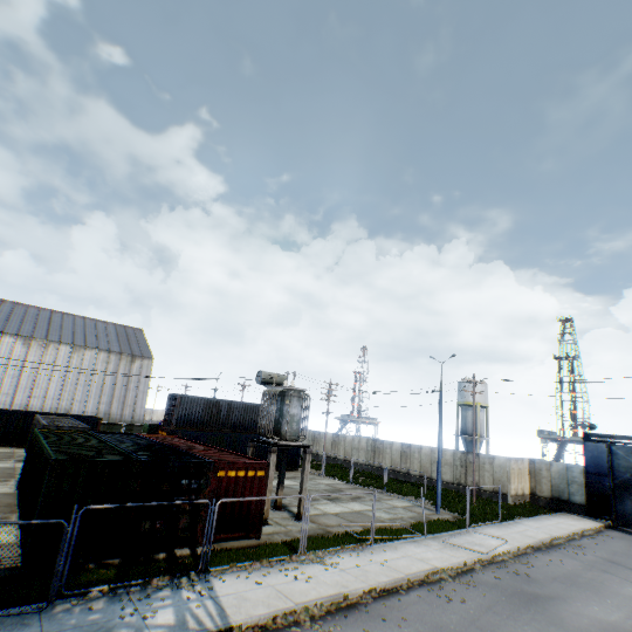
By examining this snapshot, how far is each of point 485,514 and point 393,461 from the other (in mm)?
14797

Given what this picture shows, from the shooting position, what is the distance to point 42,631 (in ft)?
26.6

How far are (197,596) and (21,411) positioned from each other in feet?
118

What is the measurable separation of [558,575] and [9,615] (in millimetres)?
18410

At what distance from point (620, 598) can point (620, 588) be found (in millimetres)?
1382

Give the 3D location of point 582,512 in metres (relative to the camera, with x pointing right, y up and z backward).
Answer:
(20.35, -15.05, -27.32)

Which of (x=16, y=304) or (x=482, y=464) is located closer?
(x=482, y=464)

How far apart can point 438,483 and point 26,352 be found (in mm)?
49501

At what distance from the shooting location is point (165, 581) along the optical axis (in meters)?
10.7

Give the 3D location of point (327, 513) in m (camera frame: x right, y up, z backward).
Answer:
(0.68, -11.15, -20.69)

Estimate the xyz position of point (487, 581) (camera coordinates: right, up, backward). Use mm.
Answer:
(6449, -9979, -13488)

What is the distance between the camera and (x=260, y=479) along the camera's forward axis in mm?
15814

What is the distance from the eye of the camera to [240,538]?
595 inches

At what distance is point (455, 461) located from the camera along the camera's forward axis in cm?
3292

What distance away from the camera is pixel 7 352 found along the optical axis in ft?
151

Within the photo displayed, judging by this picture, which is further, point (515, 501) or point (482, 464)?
point (482, 464)

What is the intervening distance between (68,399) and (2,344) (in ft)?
31.5

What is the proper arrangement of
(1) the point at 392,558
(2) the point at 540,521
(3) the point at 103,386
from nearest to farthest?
(1) the point at 392,558
(2) the point at 540,521
(3) the point at 103,386

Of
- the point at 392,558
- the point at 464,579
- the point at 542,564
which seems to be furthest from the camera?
the point at 542,564

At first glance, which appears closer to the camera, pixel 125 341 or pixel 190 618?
pixel 190 618

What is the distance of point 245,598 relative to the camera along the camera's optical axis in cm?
1025

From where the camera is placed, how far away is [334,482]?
31.4 m

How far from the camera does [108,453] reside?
48.9 ft
